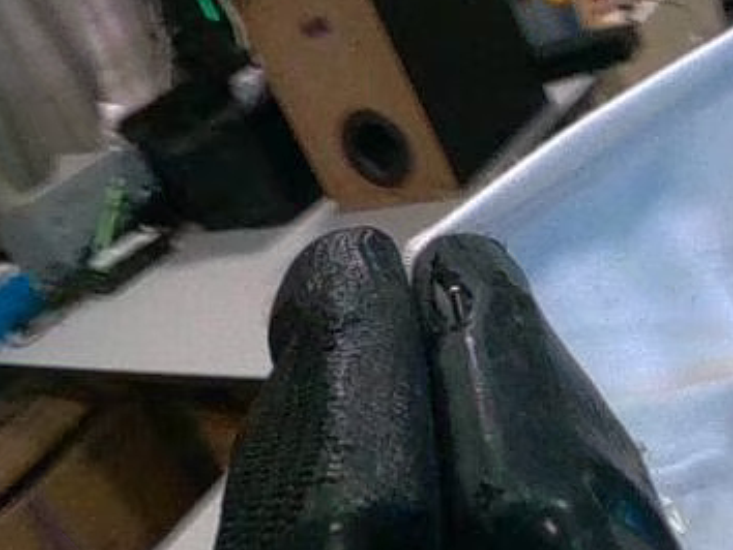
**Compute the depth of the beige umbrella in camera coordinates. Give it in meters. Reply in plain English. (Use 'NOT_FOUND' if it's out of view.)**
NOT_FOUND

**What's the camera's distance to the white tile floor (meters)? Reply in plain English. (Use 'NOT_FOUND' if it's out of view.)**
NOT_FOUND

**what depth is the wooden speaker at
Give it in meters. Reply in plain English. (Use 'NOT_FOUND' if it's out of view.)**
Maybe 0.940 m.

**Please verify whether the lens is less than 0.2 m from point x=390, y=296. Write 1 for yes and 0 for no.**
1

